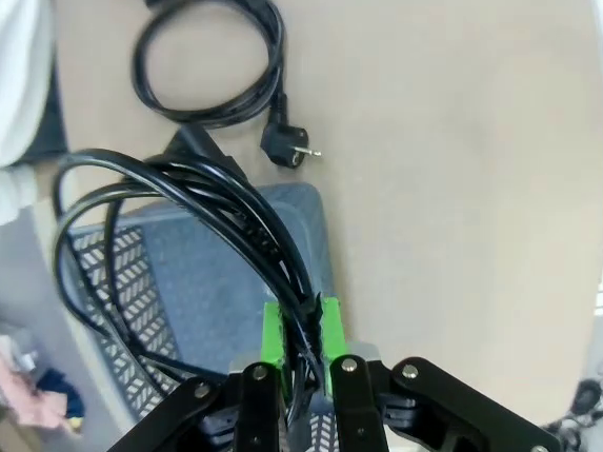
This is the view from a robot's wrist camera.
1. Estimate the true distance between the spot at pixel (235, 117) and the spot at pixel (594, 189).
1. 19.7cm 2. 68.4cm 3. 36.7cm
3
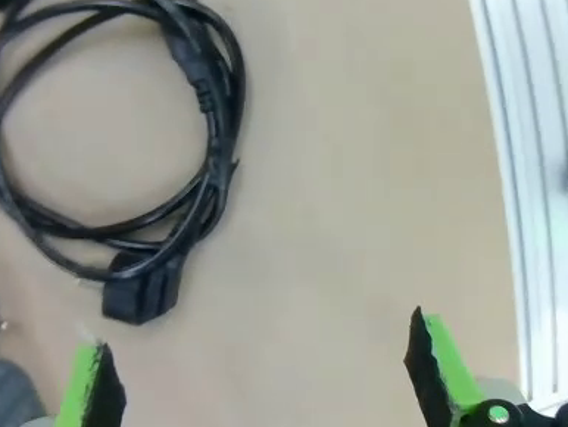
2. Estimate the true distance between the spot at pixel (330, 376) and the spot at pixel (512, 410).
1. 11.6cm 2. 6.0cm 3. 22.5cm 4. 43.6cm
3
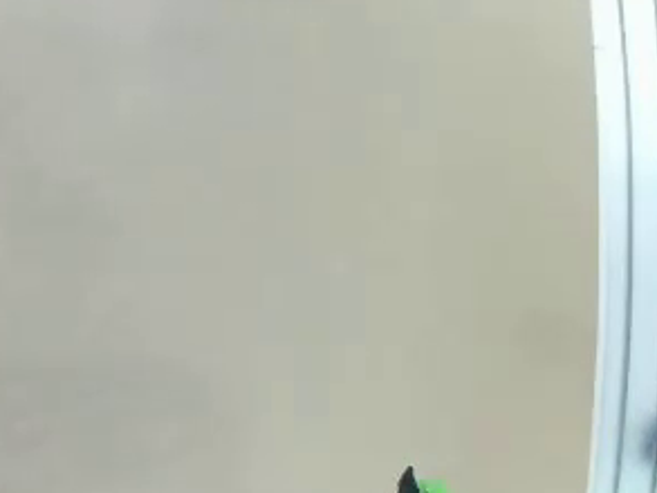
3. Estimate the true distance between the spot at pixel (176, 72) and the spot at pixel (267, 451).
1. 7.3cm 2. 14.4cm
2
